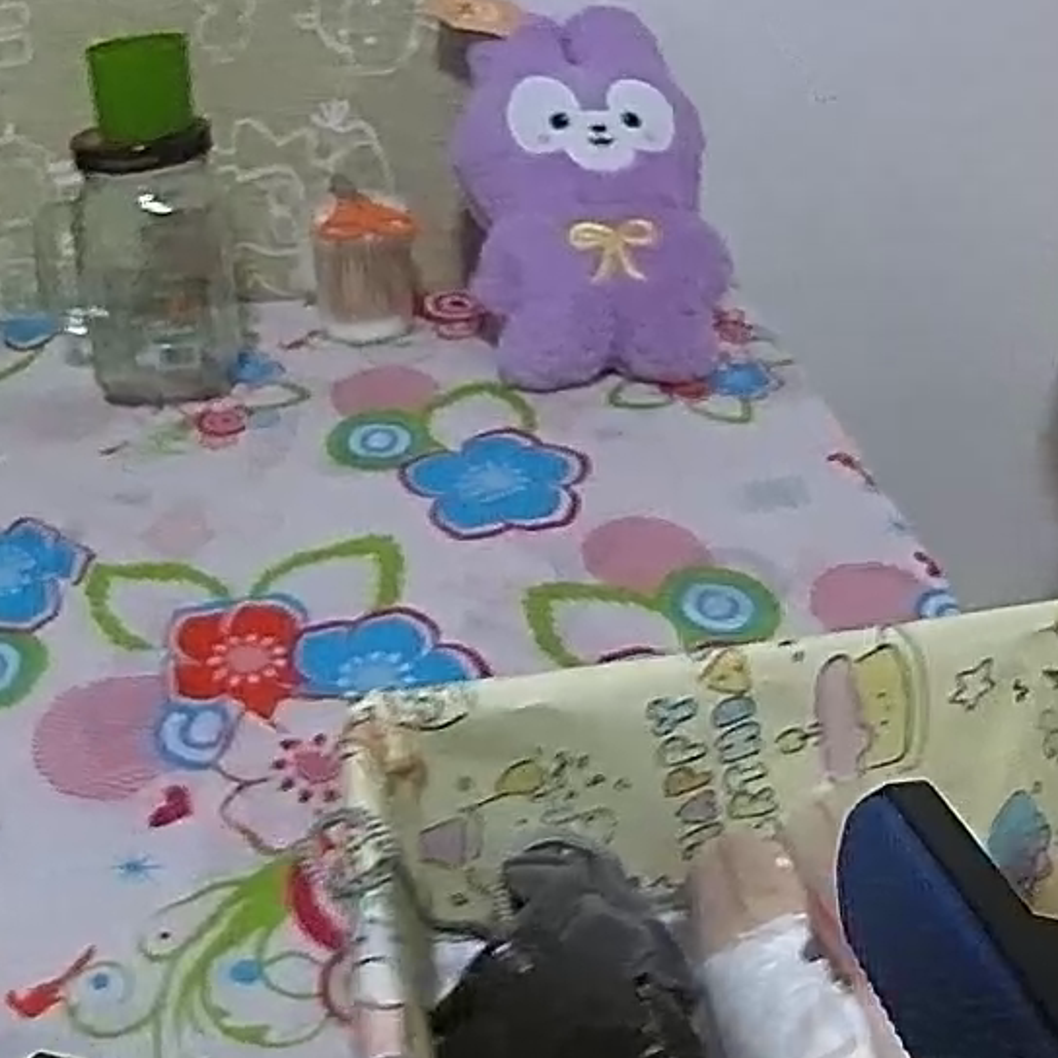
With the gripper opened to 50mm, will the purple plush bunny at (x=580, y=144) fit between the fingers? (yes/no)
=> no
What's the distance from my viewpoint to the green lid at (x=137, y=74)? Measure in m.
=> 0.551m
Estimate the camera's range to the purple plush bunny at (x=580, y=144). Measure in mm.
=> 599mm
